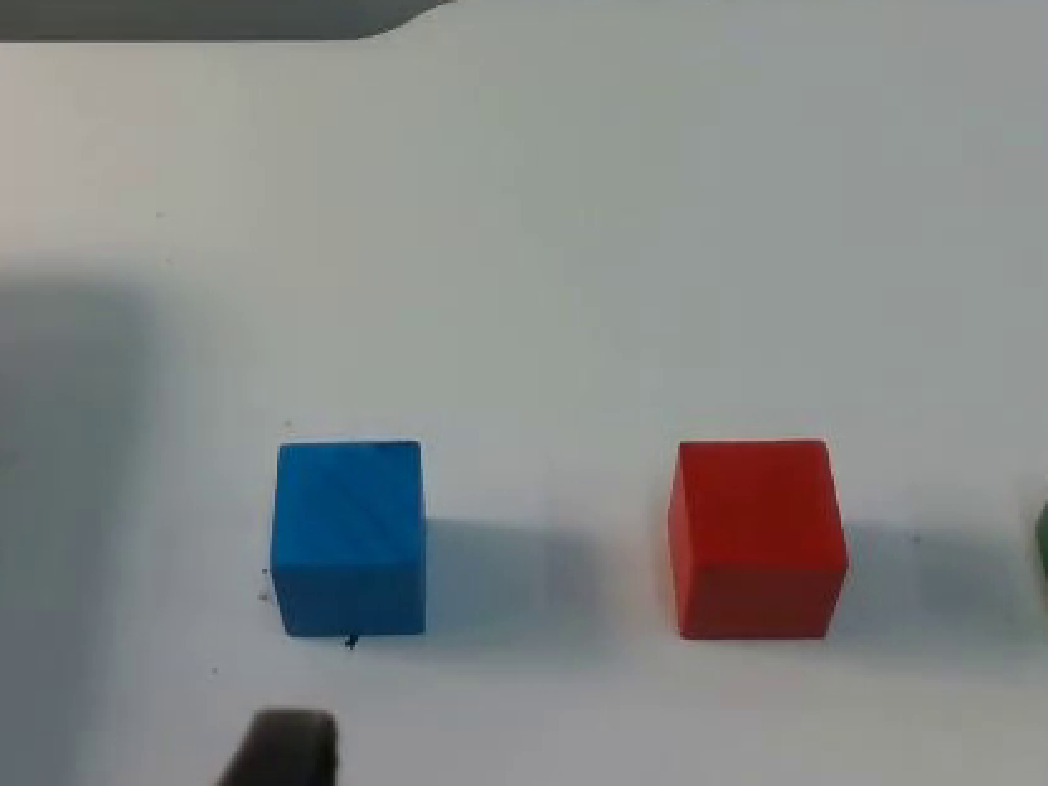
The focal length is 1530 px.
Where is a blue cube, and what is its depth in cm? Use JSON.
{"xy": [351, 505], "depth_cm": 50.4}
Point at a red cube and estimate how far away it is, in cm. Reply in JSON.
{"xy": [754, 512], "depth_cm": 49.2}
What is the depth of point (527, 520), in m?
0.554
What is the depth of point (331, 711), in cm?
51.2
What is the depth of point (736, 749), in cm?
49.6
